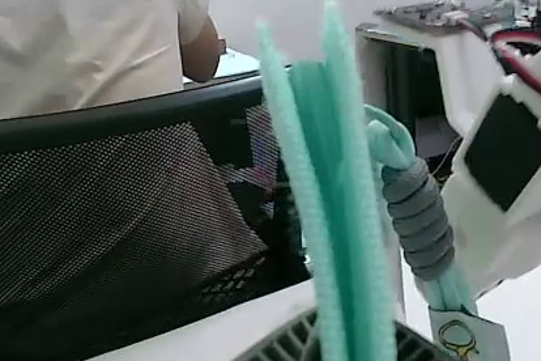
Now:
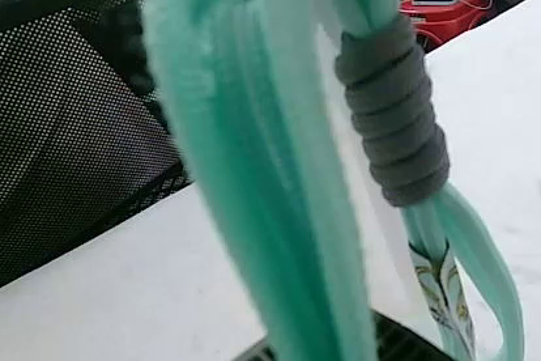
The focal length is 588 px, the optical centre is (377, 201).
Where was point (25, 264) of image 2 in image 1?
[91, 330]
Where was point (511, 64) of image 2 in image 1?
out of view
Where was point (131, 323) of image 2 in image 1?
out of view
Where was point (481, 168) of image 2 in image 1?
out of view
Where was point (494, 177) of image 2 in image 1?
out of view
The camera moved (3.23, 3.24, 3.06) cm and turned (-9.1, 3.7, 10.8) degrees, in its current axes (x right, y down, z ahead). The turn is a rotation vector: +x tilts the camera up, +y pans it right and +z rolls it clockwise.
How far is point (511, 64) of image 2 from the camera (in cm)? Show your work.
Same point in image 1: out of view, so can't triangulate
Depth: about 47.1 cm
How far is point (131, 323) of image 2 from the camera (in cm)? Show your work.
Same point in image 1: out of view, so can't triangulate
Depth: about 35.7 cm
